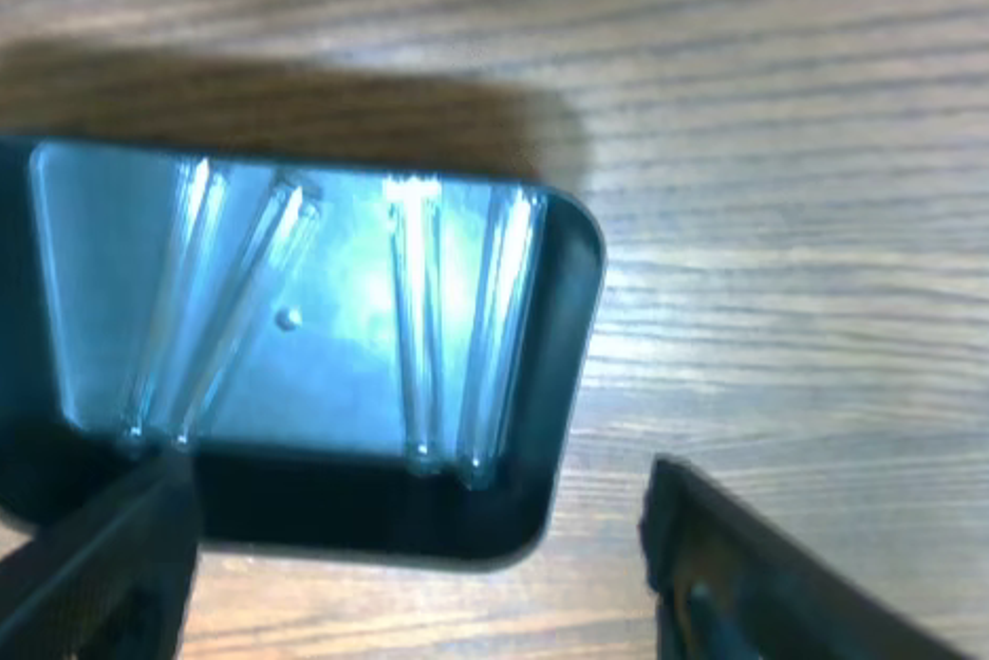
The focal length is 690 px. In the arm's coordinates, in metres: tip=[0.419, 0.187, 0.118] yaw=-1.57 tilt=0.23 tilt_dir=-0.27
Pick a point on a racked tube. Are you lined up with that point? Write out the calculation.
Racked tube: at (516, 206)
Going straight down, the gripper lands at: (425, 223)
Error right in the image: about 0.029 m
Error up in the image: about 0.005 m
Image right, in the arm's axes = (cos(yaw), sin(yaw)) = (cos(-1.57), sin(-1.57)) = (0.001, -1.000)
Image up, in the arm's axes = (-sin(yaw), cos(yaw)) = (1.000, 0.001)
Move = error right * image right + error up * image up = 0.029 * (0.001, -1.000) + 0.005 * (1.000, 0.001) = (0.005, -0.029) m
Target = tip + move = (0.419, 0.187) + (0.005, -0.029) = (0.424, 0.158) m
Length of the move = sqrt(0.005^2 + (-0.029)^2) = 0.029 m
Lined up (within 0.02 m)? 0.029 >= 0.02, so no
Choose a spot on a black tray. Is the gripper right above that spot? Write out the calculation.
Black tray: at (315, 489)
Going straight down, the gripper lands at: (425, 223)
Error right in the image: about -0.041 m
Error up in the image: about -0.094 m
Image right, in the arm's axes = (cos(yaw), sin(yaw)) = (cos(-1.57), sin(-1.57)) = (0.001, -1.000)
Image up, in the arm's axes = (-sin(yaw), cos(yaw)) = (1.000, 0.001)
Move = error right * image right + error up * image up = -0.041 * (0.001, -1.000) + (-0.094) * (1.000, 0.001) = (-0.094, 0.041) m
Target = tip + move = (0.419, 0.187) + (-0.094, 0.041) = (0.325, 0.228) m
Length of the move = sqrt((-0.094)^2 + 0.041^2) = 0.103 m
Lined up (within 0.02 m)? 0.103 >= 0.02, so no
